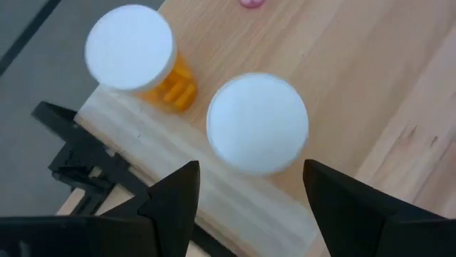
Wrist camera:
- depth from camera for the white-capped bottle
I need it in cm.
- 10.1 centimetres.
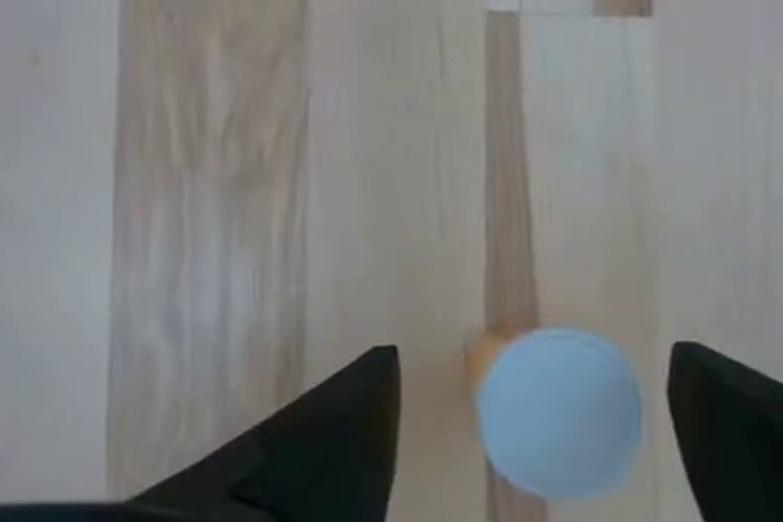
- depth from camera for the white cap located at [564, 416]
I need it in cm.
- 10.4 centimetres.
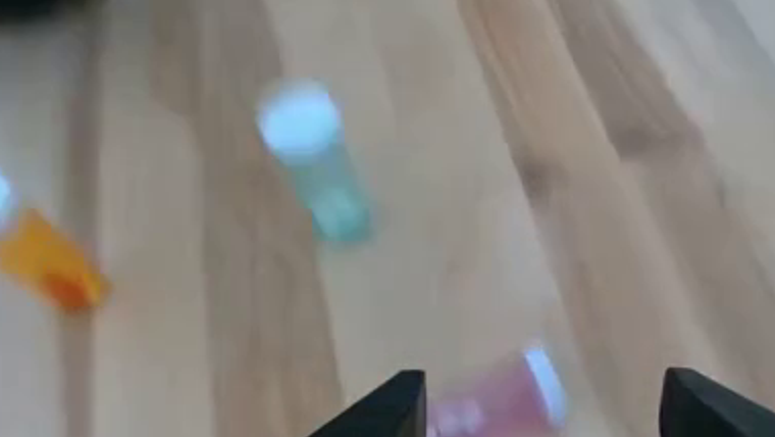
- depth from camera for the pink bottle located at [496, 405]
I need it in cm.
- 23.3 centimetres.
